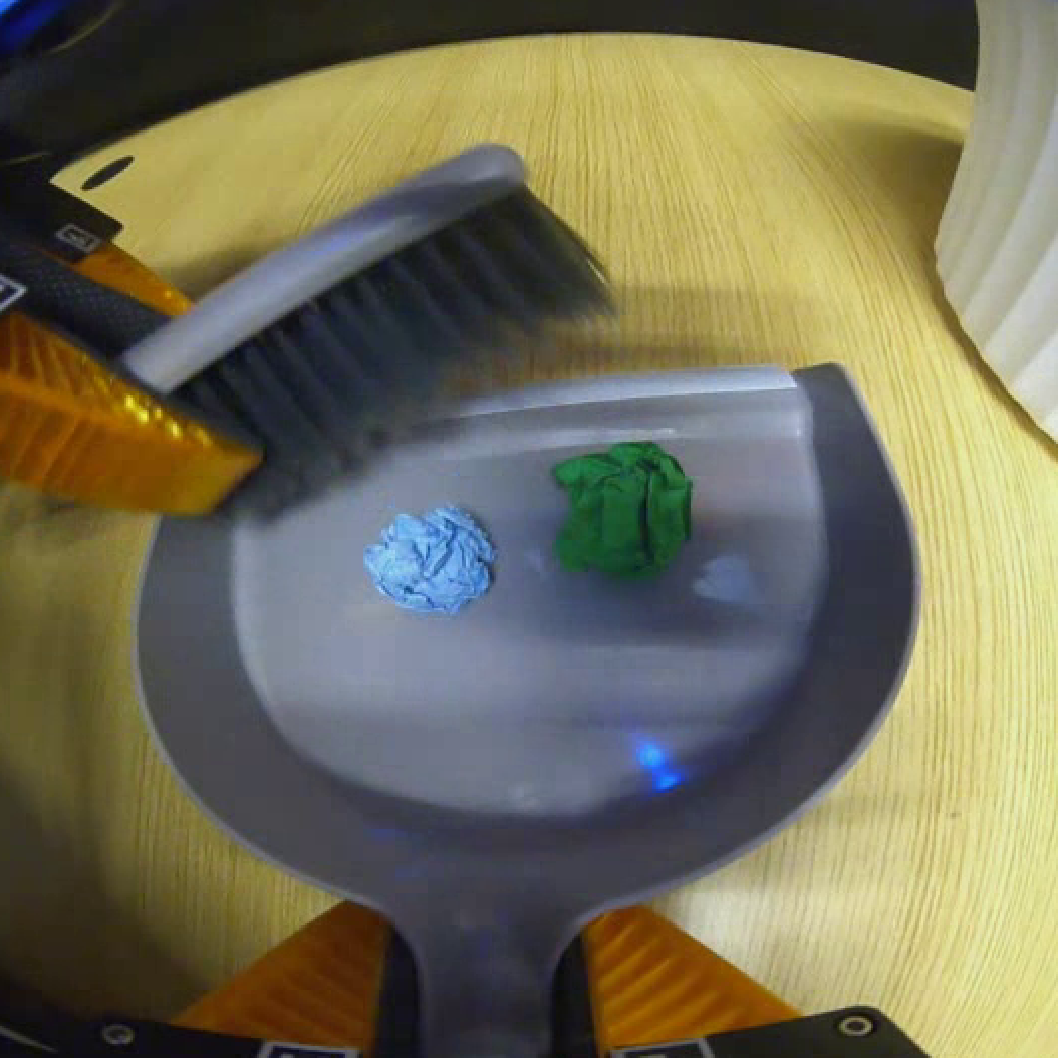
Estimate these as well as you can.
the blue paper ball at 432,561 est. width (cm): 3.7
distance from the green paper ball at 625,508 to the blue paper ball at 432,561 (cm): 5.5
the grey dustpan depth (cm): 15.9
